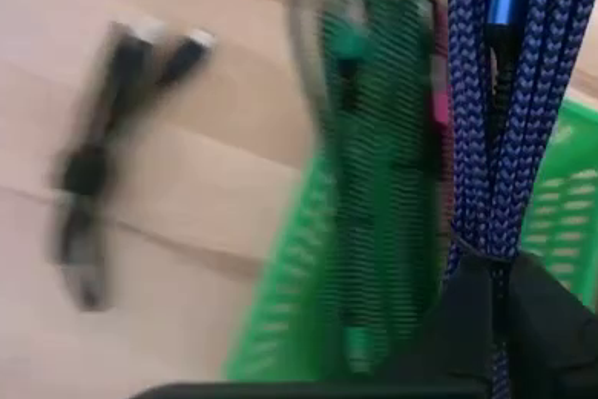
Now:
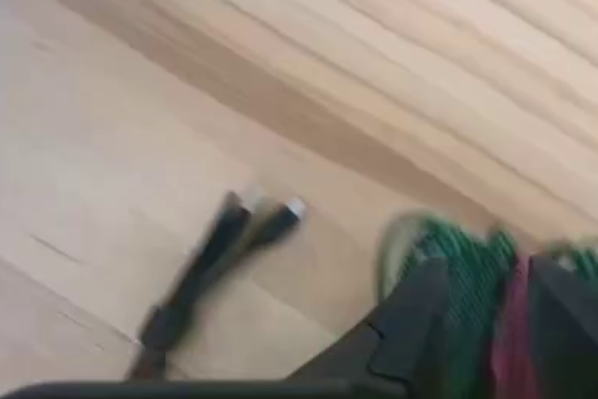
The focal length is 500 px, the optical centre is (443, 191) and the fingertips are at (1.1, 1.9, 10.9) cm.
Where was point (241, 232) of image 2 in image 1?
[143, 65]
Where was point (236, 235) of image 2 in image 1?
[139, 69]
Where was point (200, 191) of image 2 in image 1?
[83, 33]
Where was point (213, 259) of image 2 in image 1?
[118, 96]
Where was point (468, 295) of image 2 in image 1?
[390, 49]
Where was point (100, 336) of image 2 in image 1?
[9, 202]
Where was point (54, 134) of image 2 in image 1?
out of view
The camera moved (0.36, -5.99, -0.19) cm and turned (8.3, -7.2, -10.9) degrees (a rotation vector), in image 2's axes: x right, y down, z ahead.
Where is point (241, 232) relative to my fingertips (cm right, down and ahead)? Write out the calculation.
Same point in image 1: (143, 65)
Lens distortion: small
Without the rotation = (143, 65) rotated by (-8.3, 7.2, 10.9) degrees = (250, 101)
Disparity in y = 101 − 232 = -131 px
Pixels from centre = 101 − 191 = -90 px
Depth = (focal length × move down − pixels from centre × move ahead) / disparity = (500 × (-5.99) − (-90) × (-0.19)) / (-131) = (-2995 − 17.1) / (-131) = -3012.1 / (-131) = 23.0 cm
Right of the camera = (x − centre x) × depth / focal length = (241 − 443) × 23.0 / 500 = -9.3 cm
Down from the camera = (y − centre y) × depth / focal length = (232 − 191) × 23.0 / 500 = 1.9 cm
From the fingertips = (right, down, depth) − fingertips = (-9.3, 1.9, 23.0) − (1.1, 1.9, 10.9) = (-10.4, 0.0, 12.1) cm
Between the fingers? no
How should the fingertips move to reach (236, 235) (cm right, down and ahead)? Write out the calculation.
Same point in image 1: (139, 69)
Lens distortion: small
Without the rotation = (139, 69) rotated by (-8.3, 7.2, 10.9) degrees = (245, 104)
Disparity in y = 104 − 235 = -131 px
Pixels from centre = 104 − 191 = -87 px
Depth = (focal length × move down − pixels from centre × move ahead) / disparity = (500 × (-5.99) − (-87) × (-0.19)) / (-131) = (-2995 − 16.53) / (-131) = -3011.53 / (-131) = 23.0 cm
Right of the camera = (x − centre x) × depth / focal length = (236 − 443) × 23.0 / 500 = -9.5 cm
Down from the camera = (y − centre y) × depth / focal length = (235 − 191) × 23.0 / 500 = 2.0 cm
From the fingertips = (right, down, depth) − fingertips = (-9.5, 2.0, 23.0) − (1.1, 1.9, 10.9) = (-10.6, 0.1, 12.1) cm
Between the fingers? no
